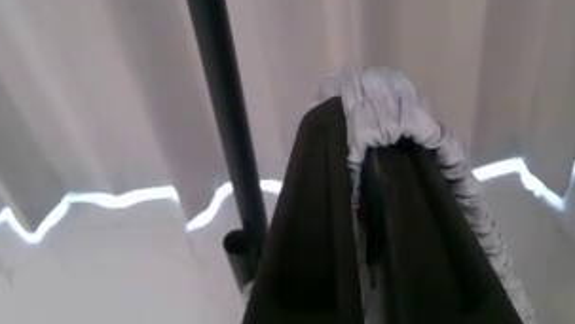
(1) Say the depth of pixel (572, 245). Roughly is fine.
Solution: The depth is 51 inches.
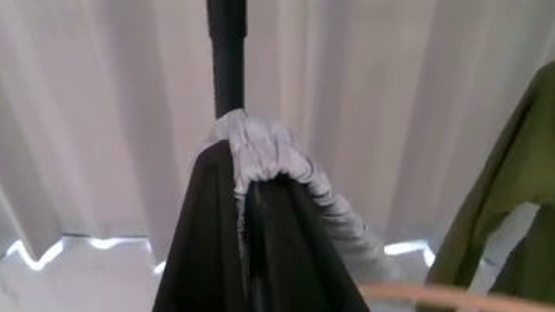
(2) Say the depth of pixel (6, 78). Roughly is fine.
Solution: The depth is 44 inches.
